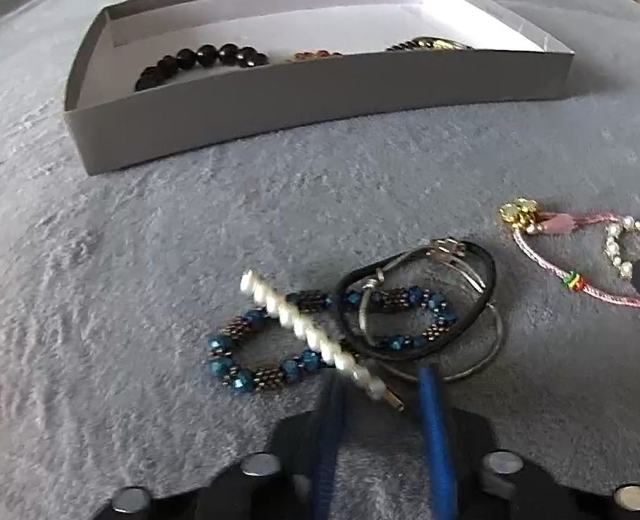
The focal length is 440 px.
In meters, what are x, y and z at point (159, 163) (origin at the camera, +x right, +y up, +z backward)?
(-0.075, 0.044, -0.189)

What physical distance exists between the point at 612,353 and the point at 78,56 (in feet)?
0.955

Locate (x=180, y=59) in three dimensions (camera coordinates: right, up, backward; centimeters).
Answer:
(-9.1, 12.5, -24.4)

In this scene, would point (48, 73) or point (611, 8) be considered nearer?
point (48, 73)

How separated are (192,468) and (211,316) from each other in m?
0.050

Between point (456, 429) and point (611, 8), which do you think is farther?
point (611, 8)

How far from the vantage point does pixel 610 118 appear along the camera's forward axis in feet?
0.784

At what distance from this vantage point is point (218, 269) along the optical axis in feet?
0.492

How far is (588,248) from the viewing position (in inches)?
6.22

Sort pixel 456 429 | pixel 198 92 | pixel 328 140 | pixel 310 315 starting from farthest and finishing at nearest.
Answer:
pixel 328 140, pixel 198 92, pixel 310 315, pixel 456 429

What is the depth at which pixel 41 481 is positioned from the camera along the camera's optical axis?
3.82 inches

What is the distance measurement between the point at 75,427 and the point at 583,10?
715 mm

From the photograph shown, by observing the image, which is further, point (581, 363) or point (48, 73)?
point (48, 73)

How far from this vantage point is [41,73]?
0.275 metres

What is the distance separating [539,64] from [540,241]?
13.2 cm

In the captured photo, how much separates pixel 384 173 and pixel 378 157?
0.037ft

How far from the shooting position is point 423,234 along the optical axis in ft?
0.529

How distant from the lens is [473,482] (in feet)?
0.225

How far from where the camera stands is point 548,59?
0.218 metres

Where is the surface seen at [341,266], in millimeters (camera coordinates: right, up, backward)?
(7, -2, -151)

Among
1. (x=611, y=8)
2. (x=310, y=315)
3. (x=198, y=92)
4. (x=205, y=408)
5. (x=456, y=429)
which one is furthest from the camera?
(x=611, y=8)

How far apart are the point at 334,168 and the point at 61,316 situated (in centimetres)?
12.6

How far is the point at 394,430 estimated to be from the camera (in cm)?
11.2
